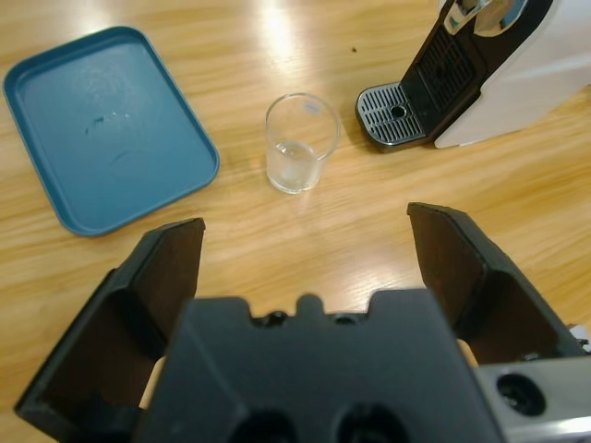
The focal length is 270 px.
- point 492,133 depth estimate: 37 cm
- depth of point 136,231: 29 cm
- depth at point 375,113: 34 cm
